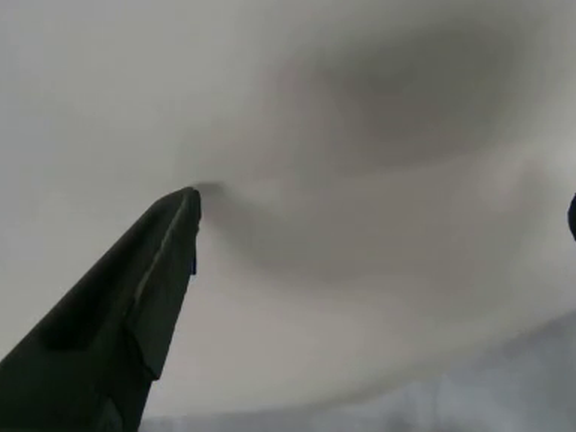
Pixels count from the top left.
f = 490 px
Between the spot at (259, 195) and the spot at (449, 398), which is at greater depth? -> spot at (449, 398)
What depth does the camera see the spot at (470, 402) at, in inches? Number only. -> 25.6
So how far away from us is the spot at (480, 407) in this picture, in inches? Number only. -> 25.2
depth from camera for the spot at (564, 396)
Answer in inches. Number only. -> 23.1
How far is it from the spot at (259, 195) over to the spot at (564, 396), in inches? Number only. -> 23.5
